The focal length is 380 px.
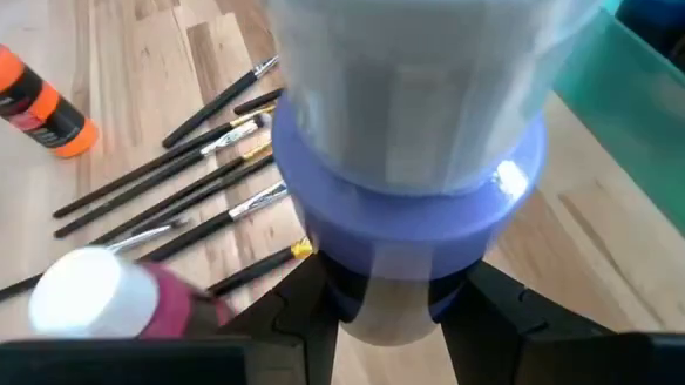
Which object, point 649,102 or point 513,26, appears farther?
point 649,102

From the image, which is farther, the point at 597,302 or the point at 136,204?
the point at 136,204

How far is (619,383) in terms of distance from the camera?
0.128ft

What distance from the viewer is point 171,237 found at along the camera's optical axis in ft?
0.76

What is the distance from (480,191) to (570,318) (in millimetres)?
28

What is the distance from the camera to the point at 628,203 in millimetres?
194

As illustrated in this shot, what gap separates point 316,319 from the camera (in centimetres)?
6.7

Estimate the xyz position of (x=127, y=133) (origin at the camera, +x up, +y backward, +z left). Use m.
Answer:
(0.044, -0.282, 0.158)

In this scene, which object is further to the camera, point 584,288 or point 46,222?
point 46,222

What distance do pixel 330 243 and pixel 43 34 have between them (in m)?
0.45

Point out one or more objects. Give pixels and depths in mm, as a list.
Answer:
- purple bottle (406, 201): 54 mm

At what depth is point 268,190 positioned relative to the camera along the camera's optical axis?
9.14 inches

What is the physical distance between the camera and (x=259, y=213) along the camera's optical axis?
23.0cm

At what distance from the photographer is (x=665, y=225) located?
0.609 ft

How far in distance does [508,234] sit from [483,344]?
141mm

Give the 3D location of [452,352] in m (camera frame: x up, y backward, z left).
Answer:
(-0.037, -0.087, -0.025)

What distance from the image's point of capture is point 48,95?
24.8 cm

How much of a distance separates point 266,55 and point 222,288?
0.607 ft
